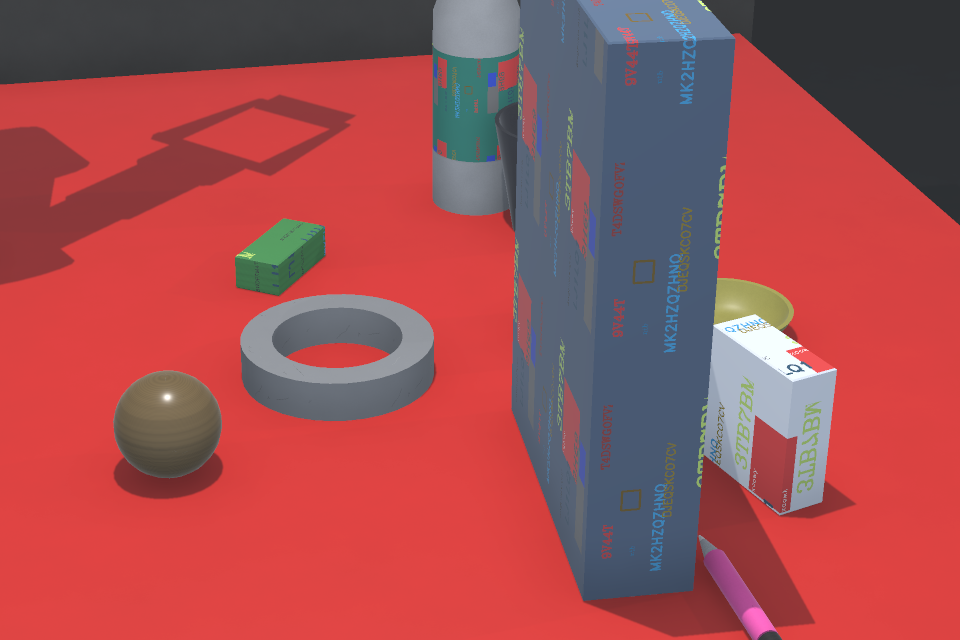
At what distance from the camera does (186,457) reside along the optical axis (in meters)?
0.977

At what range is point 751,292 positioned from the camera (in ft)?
3.851

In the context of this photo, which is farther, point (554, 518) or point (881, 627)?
point (554, 518)

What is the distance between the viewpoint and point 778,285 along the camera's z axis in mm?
1220

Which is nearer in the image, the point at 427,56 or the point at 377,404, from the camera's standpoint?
the point at 377,404

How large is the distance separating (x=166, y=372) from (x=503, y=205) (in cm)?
39.1

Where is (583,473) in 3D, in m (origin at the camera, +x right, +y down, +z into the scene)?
(0.049, 0.072, 0.885)

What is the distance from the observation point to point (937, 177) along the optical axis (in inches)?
129.13

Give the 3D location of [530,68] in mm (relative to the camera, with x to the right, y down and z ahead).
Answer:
(25, -127, 948)

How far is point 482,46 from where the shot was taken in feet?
4.127

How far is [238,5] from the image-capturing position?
61.23 inches

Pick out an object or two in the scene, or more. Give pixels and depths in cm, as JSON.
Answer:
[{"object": "box", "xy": [619, 276], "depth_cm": 82.9}]

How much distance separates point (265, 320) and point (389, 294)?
113 mm

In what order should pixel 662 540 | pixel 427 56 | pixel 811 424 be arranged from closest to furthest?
1. pixel 662 540
2. pixel 811 424
3. pixel 427 56

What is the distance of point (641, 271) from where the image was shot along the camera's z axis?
0.830m

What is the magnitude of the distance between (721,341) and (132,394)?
0.309 metres

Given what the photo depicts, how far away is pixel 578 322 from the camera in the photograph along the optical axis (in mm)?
874

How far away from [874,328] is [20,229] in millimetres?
574
